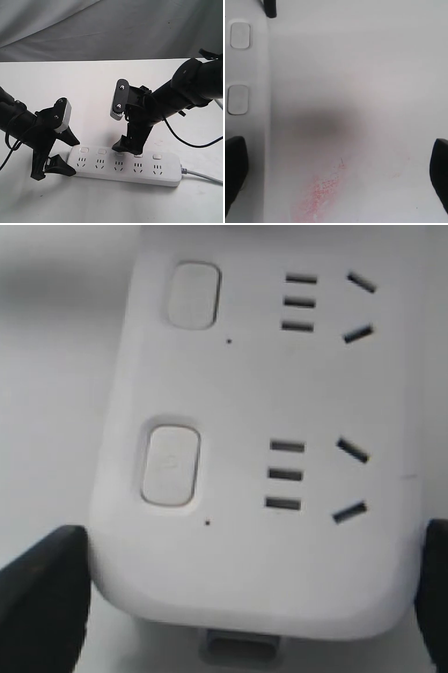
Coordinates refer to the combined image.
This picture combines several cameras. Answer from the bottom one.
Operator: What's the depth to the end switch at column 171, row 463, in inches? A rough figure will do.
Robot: 4 in
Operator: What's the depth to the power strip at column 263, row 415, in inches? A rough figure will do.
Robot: 4 in
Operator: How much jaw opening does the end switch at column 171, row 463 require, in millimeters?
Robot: 10 mm
